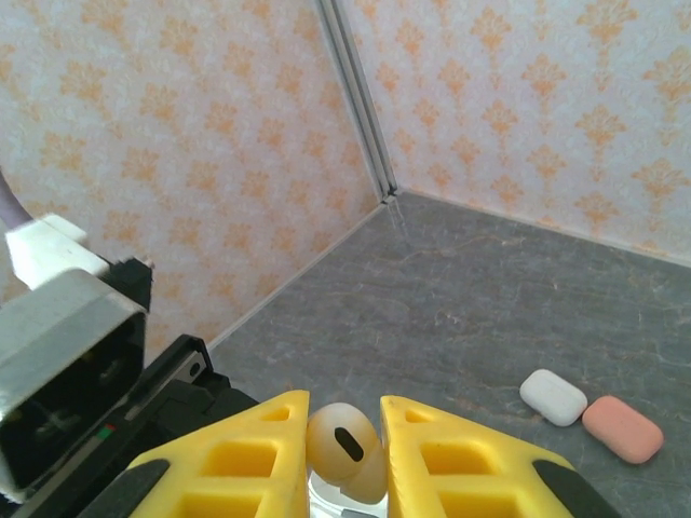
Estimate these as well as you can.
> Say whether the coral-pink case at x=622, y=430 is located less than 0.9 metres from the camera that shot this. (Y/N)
Y.
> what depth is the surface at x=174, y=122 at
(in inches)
About 24.7 inches.
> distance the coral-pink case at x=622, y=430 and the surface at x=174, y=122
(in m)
About 0.671 metres.
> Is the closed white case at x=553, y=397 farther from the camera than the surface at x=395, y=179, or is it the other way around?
The surface at x=395, y=179.
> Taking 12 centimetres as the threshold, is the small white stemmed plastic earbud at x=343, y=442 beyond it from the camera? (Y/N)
N.
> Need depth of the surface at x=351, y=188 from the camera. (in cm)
About 88.3 centimetres.
